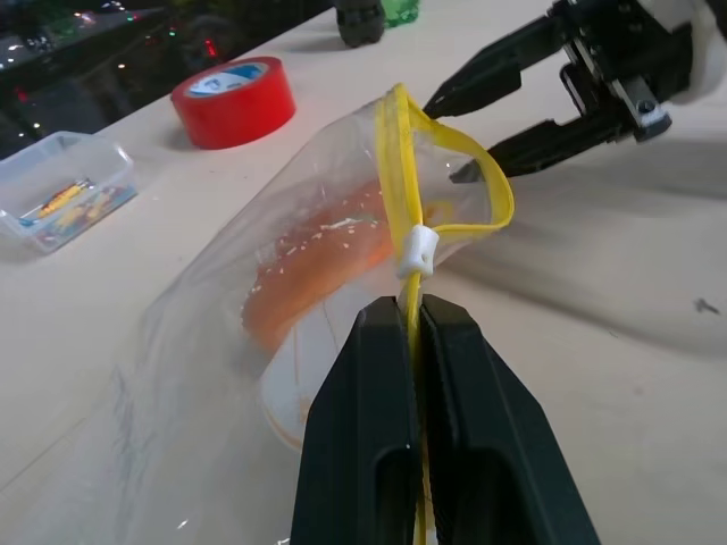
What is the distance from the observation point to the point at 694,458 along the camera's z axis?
130 millimetres

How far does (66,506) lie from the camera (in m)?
0.164

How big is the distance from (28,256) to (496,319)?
0.334 m

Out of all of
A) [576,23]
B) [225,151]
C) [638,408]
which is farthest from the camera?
[225,151]

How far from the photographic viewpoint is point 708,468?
0.127 meters

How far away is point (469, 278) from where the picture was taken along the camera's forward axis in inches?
8.15

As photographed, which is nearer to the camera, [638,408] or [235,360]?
[638,408]

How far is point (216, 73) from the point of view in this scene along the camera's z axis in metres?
0.435

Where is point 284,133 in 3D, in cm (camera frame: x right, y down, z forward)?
(-7.2, -12.8, 39.8)

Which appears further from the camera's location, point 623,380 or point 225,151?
point 225,151

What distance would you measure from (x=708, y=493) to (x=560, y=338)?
65 mm

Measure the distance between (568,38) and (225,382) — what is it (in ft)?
0.700

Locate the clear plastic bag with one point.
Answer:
[285, 285]

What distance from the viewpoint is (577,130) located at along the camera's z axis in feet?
0.638

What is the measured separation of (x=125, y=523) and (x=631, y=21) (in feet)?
0.883

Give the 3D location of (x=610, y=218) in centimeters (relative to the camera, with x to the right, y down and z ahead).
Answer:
(11.7, -2.8, 21.5)

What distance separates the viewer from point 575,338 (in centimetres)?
17.2

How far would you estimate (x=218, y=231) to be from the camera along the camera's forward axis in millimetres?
286
